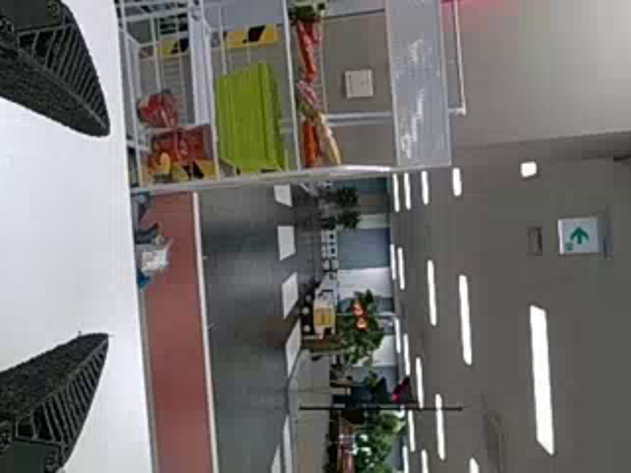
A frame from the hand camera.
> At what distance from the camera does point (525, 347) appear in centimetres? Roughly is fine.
It's 433 centimetres away.
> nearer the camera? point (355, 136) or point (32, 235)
Point (32, 235) is nearer.
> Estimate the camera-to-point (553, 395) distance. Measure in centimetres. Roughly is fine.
380 centimetres from the camera.
